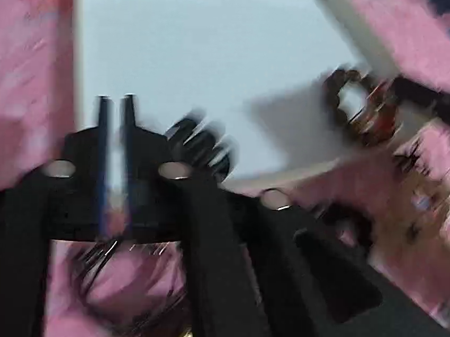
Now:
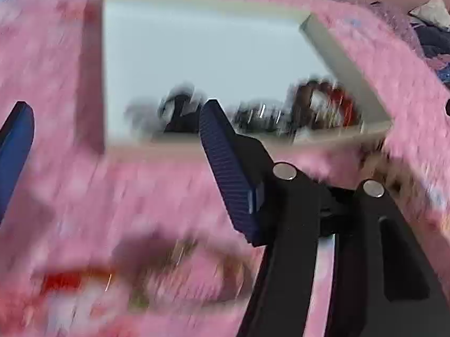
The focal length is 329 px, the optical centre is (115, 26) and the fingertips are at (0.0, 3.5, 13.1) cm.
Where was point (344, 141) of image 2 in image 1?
[378, 148]
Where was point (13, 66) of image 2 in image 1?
out of view
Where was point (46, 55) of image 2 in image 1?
[10, 64]
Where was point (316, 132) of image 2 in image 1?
[351, 140]
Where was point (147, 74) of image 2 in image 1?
[136, 80]
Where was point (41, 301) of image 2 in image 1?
out of view
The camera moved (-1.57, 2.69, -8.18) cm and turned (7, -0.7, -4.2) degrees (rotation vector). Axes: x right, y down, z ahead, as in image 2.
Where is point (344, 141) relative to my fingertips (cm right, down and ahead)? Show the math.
In image 1: (378, 148)
Lens distortion: too large to triangulate
Depth: about 25.1 cm
Right of the camera: about 22.6 cm
Down from the camera: about 11.4 cm
From the fingertips = (right, down, depth) - fingertips = (22.6, 11.4, 25.1) - (0.0, 3.5, 13.1) = (22.6, 7.9, 12.0) cm
If I closed now, would that point be between the fingertips? no
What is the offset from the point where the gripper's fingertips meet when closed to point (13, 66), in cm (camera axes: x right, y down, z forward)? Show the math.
In image 1: out of view, so can't triangulate
Depth: about 31.4 cm
Right of the camera: about -10.1 cm
Down from the camera: about 4.0 cm
From the fingertips = (right, down, depth) - fingertips = (-10.1, 4.0, 31.4) - (0.0, 3.5, 13.1) = (-10.1, 0.5, 18.3) cm
If I closed now, would that point be between the fingertips? no
